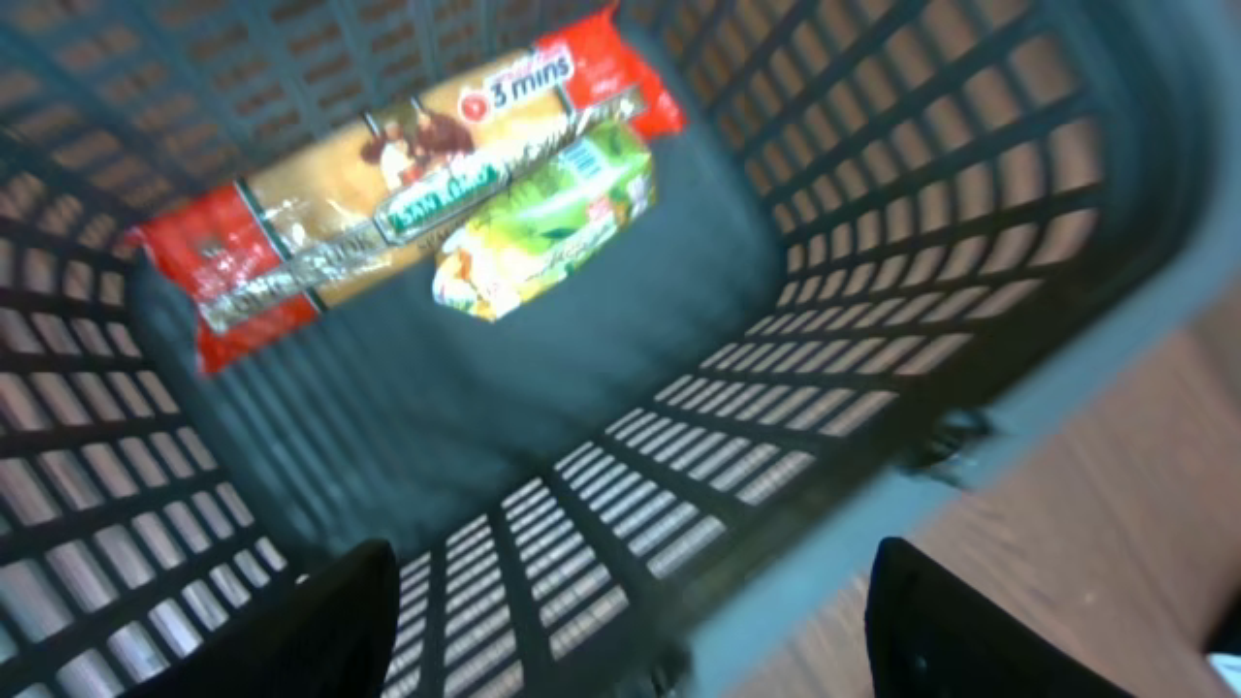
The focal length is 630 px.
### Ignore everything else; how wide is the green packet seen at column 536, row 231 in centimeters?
Maybe 6.0 cm.

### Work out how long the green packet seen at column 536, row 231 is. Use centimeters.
My estimate is 14.3 cm.

